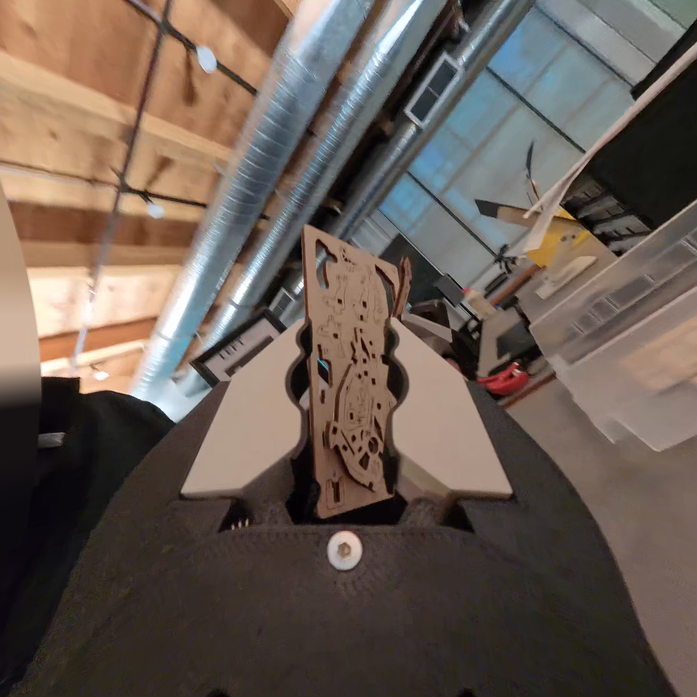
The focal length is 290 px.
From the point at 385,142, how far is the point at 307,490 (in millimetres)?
5275

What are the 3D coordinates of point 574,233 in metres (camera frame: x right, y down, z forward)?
(0.657, -0.333, 0.850)

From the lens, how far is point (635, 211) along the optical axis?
423 millimetres

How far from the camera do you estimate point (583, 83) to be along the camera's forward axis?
3.653 meters

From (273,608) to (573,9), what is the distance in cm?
588.4

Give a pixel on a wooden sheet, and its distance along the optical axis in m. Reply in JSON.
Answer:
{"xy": [347, 301], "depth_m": 0.157}

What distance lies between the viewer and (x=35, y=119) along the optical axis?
6.064 feet

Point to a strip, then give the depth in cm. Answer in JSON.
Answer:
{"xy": [403, 286], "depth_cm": 20.2}

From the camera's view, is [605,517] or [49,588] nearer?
[49,588]

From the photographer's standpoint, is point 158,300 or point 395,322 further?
point 158,300

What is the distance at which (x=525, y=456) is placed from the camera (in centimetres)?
7.0

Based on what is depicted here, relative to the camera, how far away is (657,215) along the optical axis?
41.5cm

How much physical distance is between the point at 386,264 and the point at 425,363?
0.116 meters

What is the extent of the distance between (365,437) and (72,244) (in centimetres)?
359.3

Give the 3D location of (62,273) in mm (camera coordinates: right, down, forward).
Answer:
(-2428, -634, 2483)

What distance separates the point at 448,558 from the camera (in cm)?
4.9

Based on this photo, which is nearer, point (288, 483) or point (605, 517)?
point (288, 483)

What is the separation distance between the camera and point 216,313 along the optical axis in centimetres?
468.2

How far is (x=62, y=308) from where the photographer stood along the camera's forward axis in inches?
114.29
